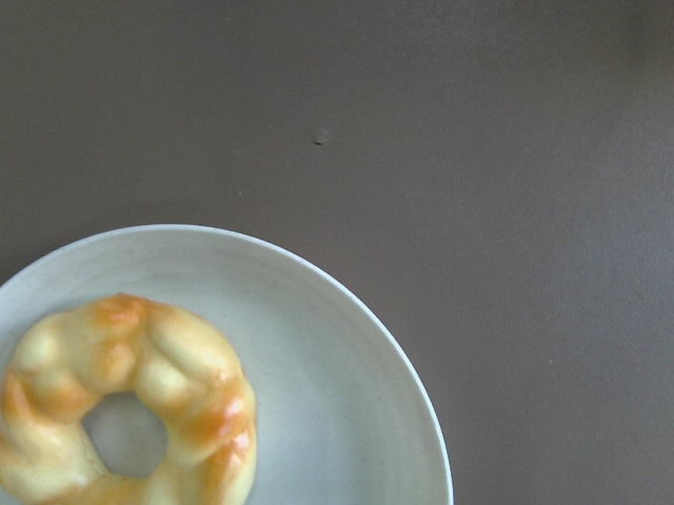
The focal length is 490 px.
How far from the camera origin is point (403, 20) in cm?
19.4

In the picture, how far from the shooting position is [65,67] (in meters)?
0.207

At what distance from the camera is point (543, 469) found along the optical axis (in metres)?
0.191

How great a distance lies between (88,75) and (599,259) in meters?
0.222

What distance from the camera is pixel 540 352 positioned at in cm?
19.1

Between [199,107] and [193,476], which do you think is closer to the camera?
[193,476]

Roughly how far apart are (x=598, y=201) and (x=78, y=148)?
0.699 feet

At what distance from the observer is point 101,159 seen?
206mm

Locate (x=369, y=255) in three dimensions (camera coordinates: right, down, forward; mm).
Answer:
(12, 2, 196)

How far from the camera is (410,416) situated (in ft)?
0.581

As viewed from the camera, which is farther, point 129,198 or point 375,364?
point 129,198

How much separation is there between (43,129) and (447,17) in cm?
17.4

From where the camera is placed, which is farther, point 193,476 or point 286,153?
point 286,153

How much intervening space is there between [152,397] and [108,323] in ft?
0.102

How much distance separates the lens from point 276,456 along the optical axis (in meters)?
0.194

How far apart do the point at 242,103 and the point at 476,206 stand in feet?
0.340

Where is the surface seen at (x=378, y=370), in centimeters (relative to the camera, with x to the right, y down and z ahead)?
(1.5, 4.5, 18.1)

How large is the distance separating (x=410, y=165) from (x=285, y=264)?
0.210 feet

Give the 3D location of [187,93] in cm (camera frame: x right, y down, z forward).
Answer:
(-6.2, -6.6, 20.2)

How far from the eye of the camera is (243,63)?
0.655 ft

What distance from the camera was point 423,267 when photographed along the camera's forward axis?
0.194 m
